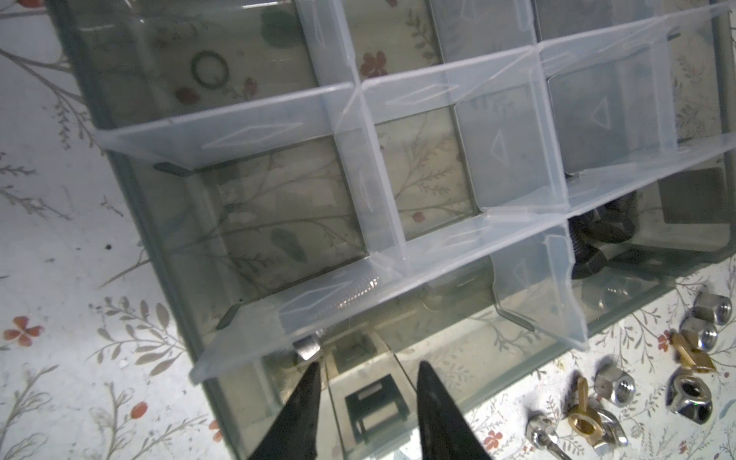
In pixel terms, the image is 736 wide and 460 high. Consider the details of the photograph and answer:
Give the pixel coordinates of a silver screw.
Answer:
(307, 348)

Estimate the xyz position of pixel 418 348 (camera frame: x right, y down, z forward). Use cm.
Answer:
(3.1, 6.8, 15.9)

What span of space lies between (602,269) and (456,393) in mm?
135

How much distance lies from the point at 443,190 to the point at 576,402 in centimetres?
19.2

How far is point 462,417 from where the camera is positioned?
6.9cm

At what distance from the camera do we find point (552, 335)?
0.429 feet

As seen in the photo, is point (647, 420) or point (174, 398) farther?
point (647, 420)

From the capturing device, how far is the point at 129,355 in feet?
0.394

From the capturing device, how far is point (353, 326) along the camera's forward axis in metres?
0.146

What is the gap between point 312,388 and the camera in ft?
0.264

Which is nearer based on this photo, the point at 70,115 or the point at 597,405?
the point at 70,115

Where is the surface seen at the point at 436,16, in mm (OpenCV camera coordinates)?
(38, -112, 144)

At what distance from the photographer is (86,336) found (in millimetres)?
115

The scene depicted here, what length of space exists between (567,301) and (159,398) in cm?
19.6

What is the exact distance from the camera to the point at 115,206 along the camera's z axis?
115 millimetres

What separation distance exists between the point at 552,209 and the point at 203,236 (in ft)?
0.522

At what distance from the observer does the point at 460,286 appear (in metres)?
0.163

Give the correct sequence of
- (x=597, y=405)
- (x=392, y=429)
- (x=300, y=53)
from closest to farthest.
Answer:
(x=392, y=429), (x=300, y=53), (x=597, y=405)
